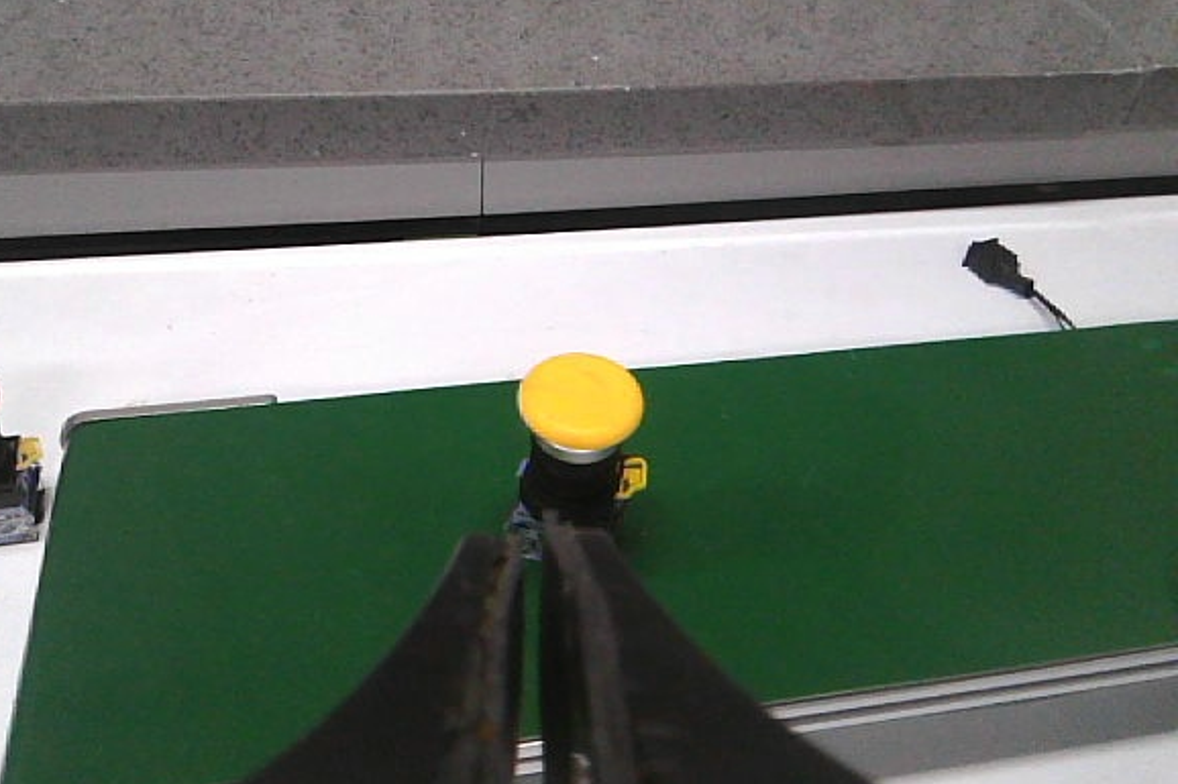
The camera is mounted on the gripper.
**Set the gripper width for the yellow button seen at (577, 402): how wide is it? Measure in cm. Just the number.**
3.8

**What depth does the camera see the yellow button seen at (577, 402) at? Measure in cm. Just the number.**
30.4

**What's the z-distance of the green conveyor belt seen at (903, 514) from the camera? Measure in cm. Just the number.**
36.6

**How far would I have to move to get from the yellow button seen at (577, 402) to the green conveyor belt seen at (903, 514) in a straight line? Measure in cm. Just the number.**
14.3

